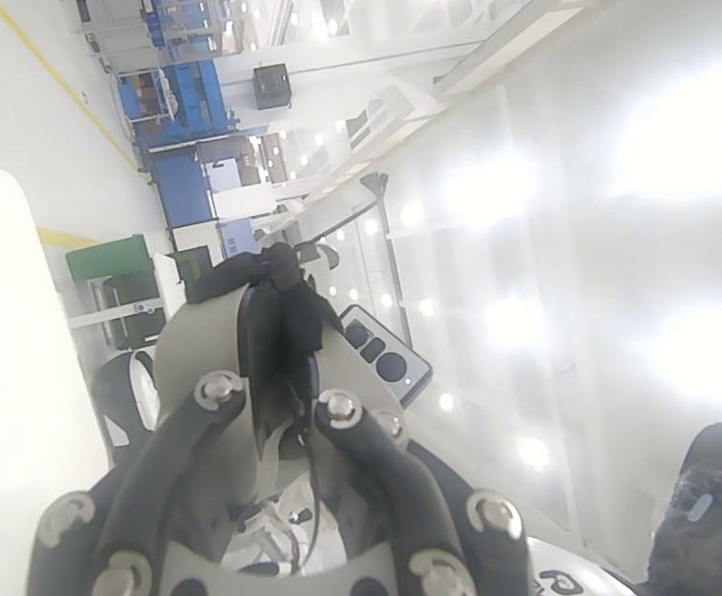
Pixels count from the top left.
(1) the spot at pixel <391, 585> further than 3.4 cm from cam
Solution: yep
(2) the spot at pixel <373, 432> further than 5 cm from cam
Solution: yep
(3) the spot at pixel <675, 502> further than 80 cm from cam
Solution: nope
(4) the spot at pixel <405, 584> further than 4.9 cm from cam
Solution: yep
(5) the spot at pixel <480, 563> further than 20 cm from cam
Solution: nope
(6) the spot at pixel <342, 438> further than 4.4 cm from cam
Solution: yep
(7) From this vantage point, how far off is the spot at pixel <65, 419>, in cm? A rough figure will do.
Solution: 63
